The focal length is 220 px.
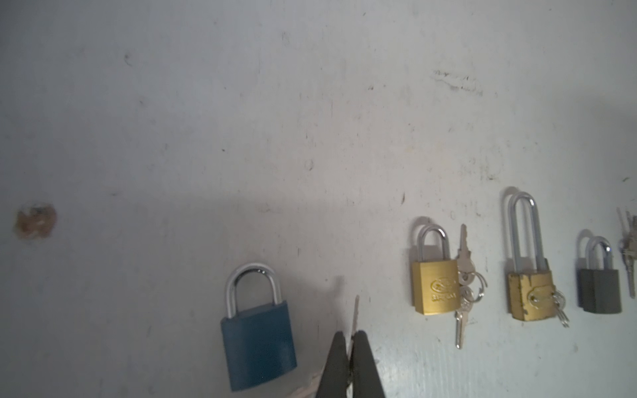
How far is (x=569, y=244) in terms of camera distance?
16.4cm

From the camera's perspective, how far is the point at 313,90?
0.113 metres

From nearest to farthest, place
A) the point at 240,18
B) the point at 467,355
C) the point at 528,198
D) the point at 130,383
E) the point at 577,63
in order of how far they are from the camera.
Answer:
the point at 130,383
the point at 240,18
the point at 467,355
the point at 528,198
the point at 577,63

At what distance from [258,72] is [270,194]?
55mm

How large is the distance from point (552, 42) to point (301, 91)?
218 mm

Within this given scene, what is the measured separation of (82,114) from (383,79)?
5.26 inches

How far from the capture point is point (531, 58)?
0.564ft

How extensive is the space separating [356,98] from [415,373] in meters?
0.138

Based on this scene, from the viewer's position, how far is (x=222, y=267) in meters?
0.092

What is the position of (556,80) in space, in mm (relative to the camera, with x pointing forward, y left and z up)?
(180, -171, 106)

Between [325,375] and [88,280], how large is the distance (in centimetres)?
8.9

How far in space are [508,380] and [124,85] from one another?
0.237m

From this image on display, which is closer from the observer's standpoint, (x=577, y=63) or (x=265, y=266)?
(x=265, y=266)

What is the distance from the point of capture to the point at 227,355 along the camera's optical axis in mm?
85

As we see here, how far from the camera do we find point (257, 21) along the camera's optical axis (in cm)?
10.7

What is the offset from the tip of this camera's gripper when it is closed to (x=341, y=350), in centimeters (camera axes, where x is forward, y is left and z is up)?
(-1.5, 0.0, 0.7)

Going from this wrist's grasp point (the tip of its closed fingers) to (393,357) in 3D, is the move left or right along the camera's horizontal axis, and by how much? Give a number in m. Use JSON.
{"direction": "right", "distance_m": 0.025}

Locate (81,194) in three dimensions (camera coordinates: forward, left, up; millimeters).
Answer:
(80, 95, 8)

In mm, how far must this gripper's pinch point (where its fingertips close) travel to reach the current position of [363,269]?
34

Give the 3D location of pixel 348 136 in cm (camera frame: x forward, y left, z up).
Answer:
(11.7, -0.3, 4.0)

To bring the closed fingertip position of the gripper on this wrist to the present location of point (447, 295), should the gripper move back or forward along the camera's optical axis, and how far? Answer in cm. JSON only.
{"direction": "forward", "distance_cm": 1.8}

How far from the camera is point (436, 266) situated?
113 mm

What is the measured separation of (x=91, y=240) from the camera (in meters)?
0.080

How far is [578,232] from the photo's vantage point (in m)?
0.169

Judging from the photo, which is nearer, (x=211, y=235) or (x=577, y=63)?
(x=211, y=235)

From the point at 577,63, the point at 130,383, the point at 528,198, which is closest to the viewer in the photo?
the point at 130,383

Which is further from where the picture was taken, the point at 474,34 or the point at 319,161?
the point at 474,34
